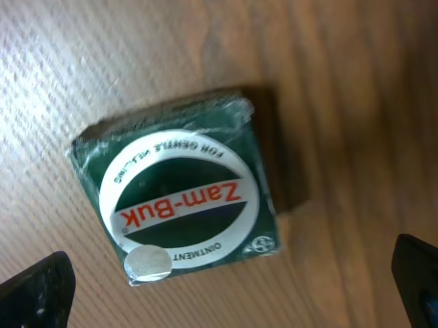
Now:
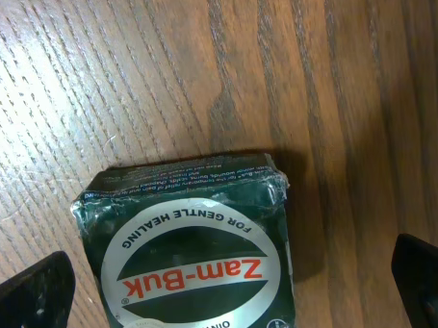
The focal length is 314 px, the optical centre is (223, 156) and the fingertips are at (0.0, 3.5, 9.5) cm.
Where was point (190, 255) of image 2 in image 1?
[174, 185]
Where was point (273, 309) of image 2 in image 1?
[257, 227]
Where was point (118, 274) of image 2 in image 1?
[115, 207]
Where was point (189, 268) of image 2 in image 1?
[175, 197]
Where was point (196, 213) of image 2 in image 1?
[173, 144]
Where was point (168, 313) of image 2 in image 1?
[165, 239]
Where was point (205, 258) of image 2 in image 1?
[188, 186]
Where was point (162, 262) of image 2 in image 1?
[151, 193]
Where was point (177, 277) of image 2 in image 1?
[167, 206]
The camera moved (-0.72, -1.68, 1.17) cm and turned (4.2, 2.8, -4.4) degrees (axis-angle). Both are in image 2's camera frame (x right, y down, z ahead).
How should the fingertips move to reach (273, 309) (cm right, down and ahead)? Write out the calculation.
In image 1: (257, 227)
Lens distortion: small
Without the rotation = (257, 227) rotated by (-4.2, -2.8, 4.4) degrees = (236, 253)
Parallax in y = 253 - 309 = -56 px
Pixels from centre = 253 - 156 = 97 px
Depth = (focal length * move down - pixels from centre * move ahead) / parallax = (314 * (-1.68) - 97 * 1.17) / (-56) = (-527.52 - 113.49) / (-56) = -641.01 / (-56) = 11.4 cm
Right of the camera = (x - centre x) * depth / focal length = (273 - 223) * 11.4 / 314 = 1.8 cm
Down from the camera = (y - centre y) * depth / focal length = (309 - 156) * 11.4 / 314 = 5.6 cm
From the fingertips = (right, down, depth) - fingertips = (1.8, 5.6, 11.4) - (0.0, 3.5, 9.5) = (1.8, 2.1, 1.9) cm
Between the fingers? no
